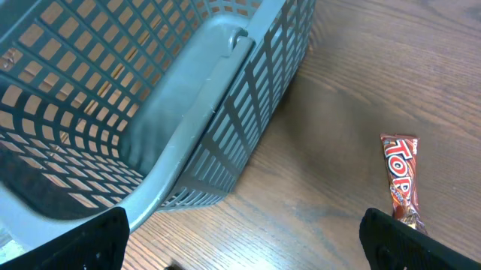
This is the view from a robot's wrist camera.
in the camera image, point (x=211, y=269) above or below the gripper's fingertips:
Below.
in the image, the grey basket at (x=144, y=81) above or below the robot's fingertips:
Above.
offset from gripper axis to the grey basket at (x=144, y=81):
179 mm left, 34 mm down.
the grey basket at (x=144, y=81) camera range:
443 mm.
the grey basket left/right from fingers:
179 mm left.
